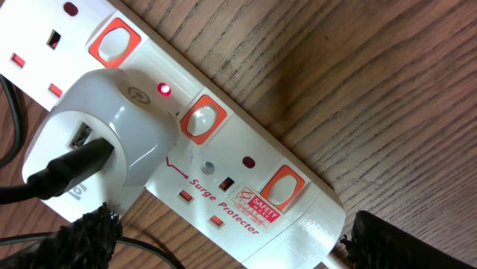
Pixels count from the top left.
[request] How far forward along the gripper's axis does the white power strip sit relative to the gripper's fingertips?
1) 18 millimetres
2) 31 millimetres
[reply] 2
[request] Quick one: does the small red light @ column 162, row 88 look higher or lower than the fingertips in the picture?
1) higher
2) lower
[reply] 1
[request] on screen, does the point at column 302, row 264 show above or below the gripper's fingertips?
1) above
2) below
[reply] 2
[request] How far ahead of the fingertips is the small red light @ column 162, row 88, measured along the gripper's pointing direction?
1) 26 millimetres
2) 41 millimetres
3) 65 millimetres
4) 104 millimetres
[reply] 2
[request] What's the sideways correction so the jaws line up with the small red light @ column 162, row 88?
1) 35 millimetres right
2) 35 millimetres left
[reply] 2
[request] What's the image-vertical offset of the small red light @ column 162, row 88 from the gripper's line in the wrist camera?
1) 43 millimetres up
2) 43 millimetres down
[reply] 1
